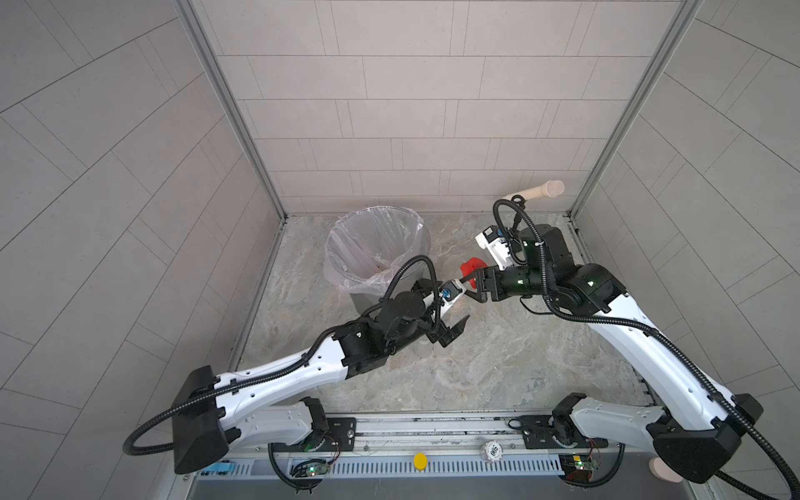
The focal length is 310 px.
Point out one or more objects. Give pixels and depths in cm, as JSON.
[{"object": "clear plastic bin liner", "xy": [361, 245], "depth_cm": 88.9}]
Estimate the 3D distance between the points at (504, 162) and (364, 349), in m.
0.84
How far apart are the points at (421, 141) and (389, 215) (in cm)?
31.5
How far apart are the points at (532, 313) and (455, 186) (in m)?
0.68
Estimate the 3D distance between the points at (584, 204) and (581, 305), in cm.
86.8
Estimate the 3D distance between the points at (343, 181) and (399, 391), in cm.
73.7
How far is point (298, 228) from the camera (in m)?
1.18
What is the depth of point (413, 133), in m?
1.00
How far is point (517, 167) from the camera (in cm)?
111.0
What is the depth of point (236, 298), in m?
0.95
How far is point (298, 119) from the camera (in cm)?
95.8
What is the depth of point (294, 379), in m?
0.45
